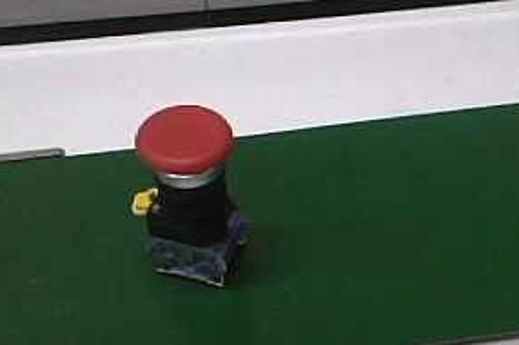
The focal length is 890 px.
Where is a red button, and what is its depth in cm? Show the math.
Pixel: (186, 140)
Edges: (137, 140), (231, 140)
Size in the image = 231 - 137 = 94 px
Real size ≈ 3.7 cm
Depth = focal length · real size / size in the image = 890 · 3.7 / 94 = 35.0 cm
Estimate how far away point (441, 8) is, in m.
0.657
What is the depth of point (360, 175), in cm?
44.2
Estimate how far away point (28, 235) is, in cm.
41.4
